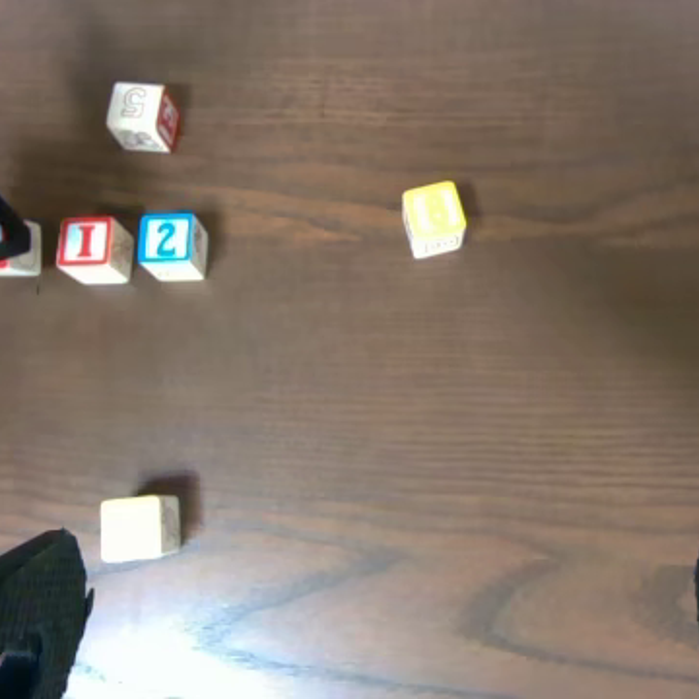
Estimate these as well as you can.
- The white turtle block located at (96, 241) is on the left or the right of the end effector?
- Should be left.
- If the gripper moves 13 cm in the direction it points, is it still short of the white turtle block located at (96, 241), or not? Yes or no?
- yes
